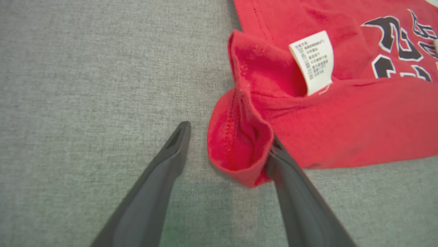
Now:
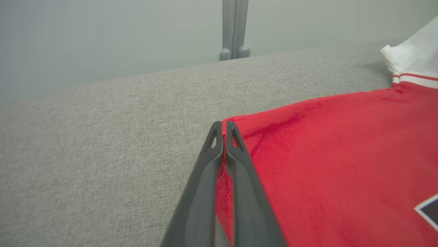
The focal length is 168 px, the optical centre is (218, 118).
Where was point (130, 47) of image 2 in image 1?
out of view
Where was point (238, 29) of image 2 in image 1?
out of view
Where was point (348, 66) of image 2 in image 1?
out of view
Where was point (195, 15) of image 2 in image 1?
out of view
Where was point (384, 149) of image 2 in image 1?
[371, 17]
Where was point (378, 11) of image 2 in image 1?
out of view
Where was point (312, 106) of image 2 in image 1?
out of view
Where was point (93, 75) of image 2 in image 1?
out of view
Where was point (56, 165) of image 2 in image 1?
out of view
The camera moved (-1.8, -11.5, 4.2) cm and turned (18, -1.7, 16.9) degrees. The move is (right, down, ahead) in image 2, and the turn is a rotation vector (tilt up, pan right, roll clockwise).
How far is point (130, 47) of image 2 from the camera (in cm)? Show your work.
Match in image 1: out of view, so can't triangulate
Depth by eye ≈ 47.2 cm
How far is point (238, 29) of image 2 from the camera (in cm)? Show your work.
Match in image 1: out of view, so can't triangulate
Depth by eye ≈ 51.6 cm
